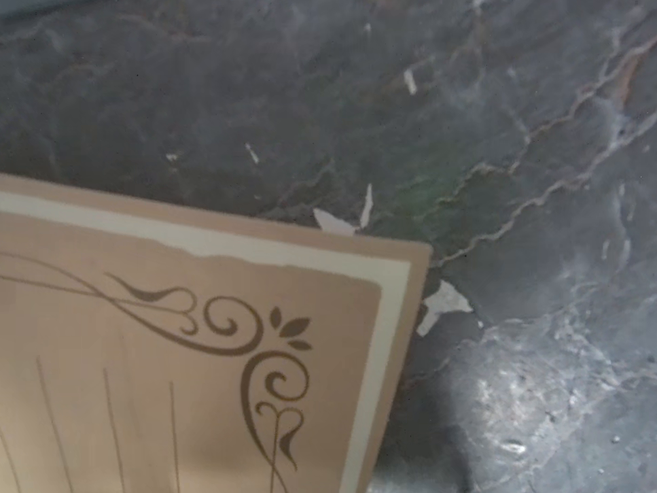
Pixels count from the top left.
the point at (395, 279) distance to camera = 0.083 meters
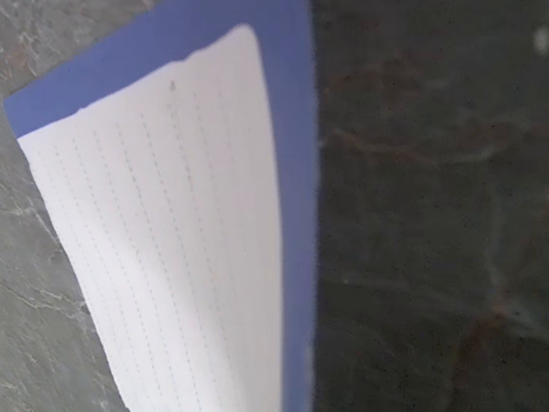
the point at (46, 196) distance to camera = 0.134 meters
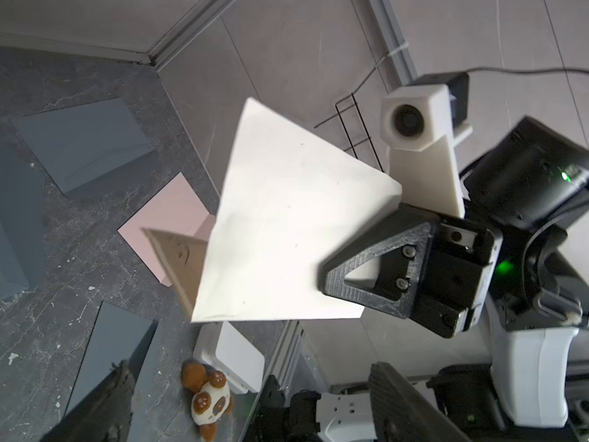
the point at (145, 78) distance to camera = 0.619 meters
